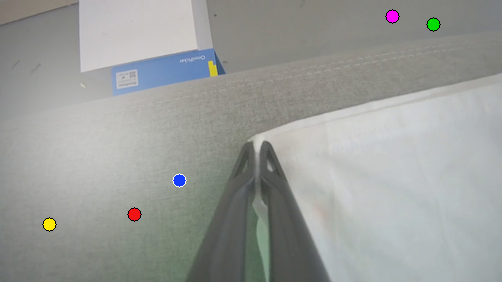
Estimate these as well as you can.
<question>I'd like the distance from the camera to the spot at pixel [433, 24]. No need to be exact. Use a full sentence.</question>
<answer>The image puts the spot at pixel [433, 24] at a depth of 46cm.</answer>
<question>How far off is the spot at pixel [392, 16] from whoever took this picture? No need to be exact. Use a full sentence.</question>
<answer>In this image, the depth of the spot at pixel [392, 16] is roughly 47cm.</answer>
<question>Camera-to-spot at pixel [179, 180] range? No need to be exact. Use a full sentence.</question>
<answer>The camera sees the spot at pixel [179, 180] at a depth of 10cm.</answer>
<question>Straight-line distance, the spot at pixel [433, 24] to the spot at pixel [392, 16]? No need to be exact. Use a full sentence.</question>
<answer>The 3D distance between the spot at pixel [433, 24] and the spot at pixel [392, 16] comes to 11cm.</answer>
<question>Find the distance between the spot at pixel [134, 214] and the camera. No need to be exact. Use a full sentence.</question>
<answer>As far as I can tell, the spot at pixel [134, 214] is 10cm from the camera.</answer>
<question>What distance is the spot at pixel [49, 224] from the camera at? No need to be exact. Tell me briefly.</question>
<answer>The spot at pixel [49, 224] is at a depth of 11cm.</answer>
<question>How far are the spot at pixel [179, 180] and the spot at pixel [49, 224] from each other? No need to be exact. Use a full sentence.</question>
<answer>As the crow flies, the spot at pixel [179, 180] to the spot at pixel [49, 224] is 8cm.</answer>
